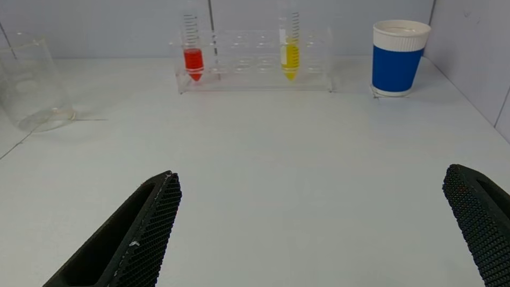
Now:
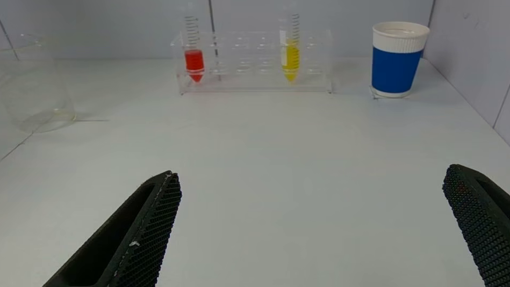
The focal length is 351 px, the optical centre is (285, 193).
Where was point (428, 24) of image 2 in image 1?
[428, 22]
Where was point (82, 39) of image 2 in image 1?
[81, 38]
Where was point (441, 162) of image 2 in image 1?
[442, 163]
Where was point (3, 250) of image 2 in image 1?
[1, 250]
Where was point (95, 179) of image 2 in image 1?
[94, 178]
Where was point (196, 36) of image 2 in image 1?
[195, 35]
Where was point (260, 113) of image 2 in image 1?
[260, 112]
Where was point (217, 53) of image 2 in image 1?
[216, 51]
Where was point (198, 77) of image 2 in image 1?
[197, 76]
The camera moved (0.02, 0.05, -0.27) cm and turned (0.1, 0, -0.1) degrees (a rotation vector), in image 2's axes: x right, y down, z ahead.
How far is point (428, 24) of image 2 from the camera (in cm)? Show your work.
In image 1: (428, 22)
Lens distortion: small
Corrected for the turn = (428, 22) rotated by (-0.1, 0, 0.1) degrees = (428, 23)
Parallax in y = 23 - 24 = -1 px, too small to triangulate
Depth ≈ 64.1 cm
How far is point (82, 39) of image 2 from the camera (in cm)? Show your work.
In image 1: (81, 38)
Lens distortion: small
Corrected for the turn = (81, 38) rotated by (-0.1, 0, 0.1) degrees = (81, 38)
Parallax in x = 81 - 82 = -1 px, too small to triangulate
Depth ≈ 66.7 cm
